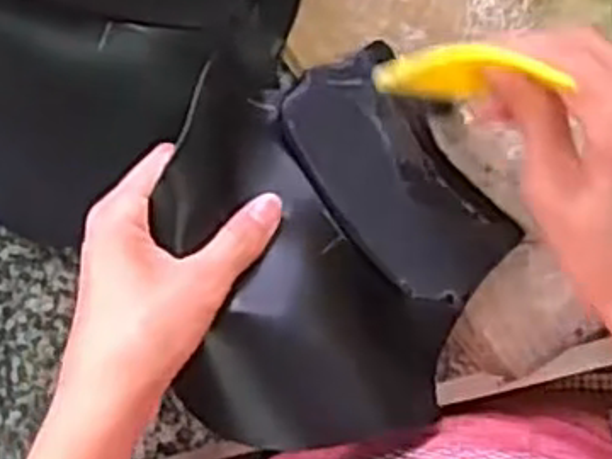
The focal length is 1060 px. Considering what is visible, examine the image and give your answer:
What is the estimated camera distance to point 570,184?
44.0 centimetres

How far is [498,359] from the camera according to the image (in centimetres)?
51.7

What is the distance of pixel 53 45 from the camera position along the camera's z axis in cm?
51.8

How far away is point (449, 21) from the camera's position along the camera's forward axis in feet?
1.678

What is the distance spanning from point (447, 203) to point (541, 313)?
69mm

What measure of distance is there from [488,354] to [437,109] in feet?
0.398

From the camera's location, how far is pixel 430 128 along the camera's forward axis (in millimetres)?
514

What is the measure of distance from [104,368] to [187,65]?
16.8 centimetres

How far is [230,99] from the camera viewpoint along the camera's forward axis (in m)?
0.494

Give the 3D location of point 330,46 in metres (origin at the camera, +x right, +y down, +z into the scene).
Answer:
(0.012, -0.089, 0.518)

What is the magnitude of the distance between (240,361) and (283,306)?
0.032 m

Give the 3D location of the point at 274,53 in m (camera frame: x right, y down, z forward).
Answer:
(-0.016, -0.086, 0.520)

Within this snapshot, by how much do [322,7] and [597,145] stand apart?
0.530ft

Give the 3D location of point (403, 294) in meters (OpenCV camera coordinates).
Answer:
(0.046, 0.031, 0.501)

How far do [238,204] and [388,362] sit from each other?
0.341 ft

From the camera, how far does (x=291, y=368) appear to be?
488mm

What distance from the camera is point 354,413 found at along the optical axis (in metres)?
0.499

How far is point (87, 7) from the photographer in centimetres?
50.8
